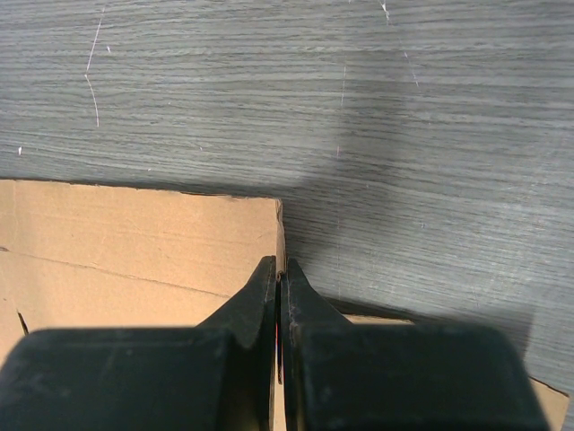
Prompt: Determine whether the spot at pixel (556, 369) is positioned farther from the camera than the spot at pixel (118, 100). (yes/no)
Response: No

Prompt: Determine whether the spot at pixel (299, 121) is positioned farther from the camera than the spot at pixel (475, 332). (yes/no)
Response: Yes

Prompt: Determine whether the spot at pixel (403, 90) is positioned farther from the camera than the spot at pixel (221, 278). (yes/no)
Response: No

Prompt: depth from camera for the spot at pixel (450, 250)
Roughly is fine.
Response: Approximately 156 mm

